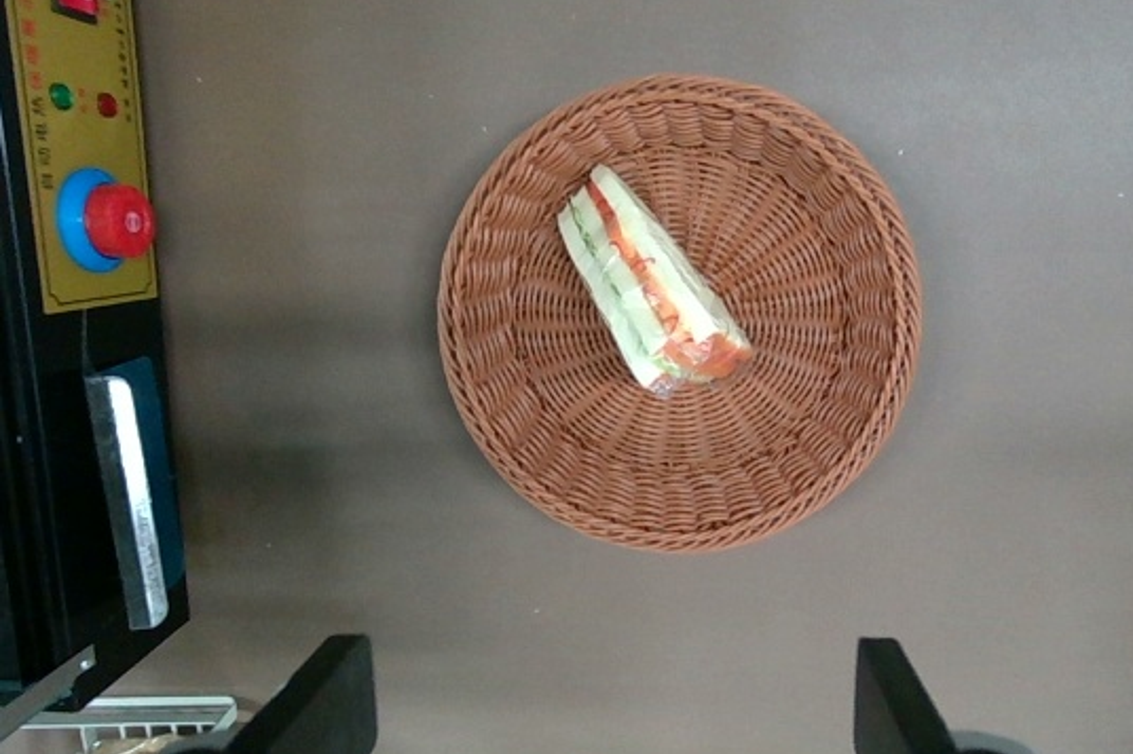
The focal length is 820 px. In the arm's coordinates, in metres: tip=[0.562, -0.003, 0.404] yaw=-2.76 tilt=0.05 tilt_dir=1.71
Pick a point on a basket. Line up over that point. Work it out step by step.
Basket: pixel (804, 400)
Going straight down, the gripper lands at: (661, 375)
Error right in the image ≈ 0.091 m
Error up in the image ≈ -0.041 m
Image right, in the arm's axes = (cos(yaw), sin(yaw)) = (cos(-2.76), sin(-2.76)) = (-0.928, -0.372)
Image up, in the arm's axes = (-sin(yaw), cos(yaw)) = (0.372, -0.928)
Move = error right * image right + error up * image up = 0.091 * (-0.928, -0.372) + (-0.041) * (0.372, -0.928) = (-0.100, 0.004) m
New position = tip + move = (0.562, -0.003) + (-0.100, 0.004) = (0.462, 0.001) m
Distance to move = sqrt((-0.100)^2 + 0.004^2) = 0.100 m
Lined up already (within 0.02 m)? 0.100 >= 0.02, so no
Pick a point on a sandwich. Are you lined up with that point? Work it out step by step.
Sandwich: pixel (645, 279)
Going straight down, the gripper lands at: (661, 375)
Error right in the image ≈ -0.009 m
Error up in the image ≈ 0.048 m
Image right, in the arm's axes = (cos(yaw), sin(yaw)) = (cos(-2.76), sin(-2.76)) = (-0.928, -0.372)
Image up, in the arm's axes = (-sin(yaw), cos(yaw)) = (0.372, -0.928)
Move = error right * image right + error up * image up = -0.009 * (-0.928, -0.372) + 0.048 * (0.372, -0.928) = (0.026, -0.041) m
New position = tip + move = (0.562, -0.003) + (0.026, -0.041) = (0.588, -0.044) m
Distance to move = sqrt(0.026^2 + (-0.041)^2) = 0.049 m
Lined up (within 0.02 m)? 0.049 >= 0.02, so no
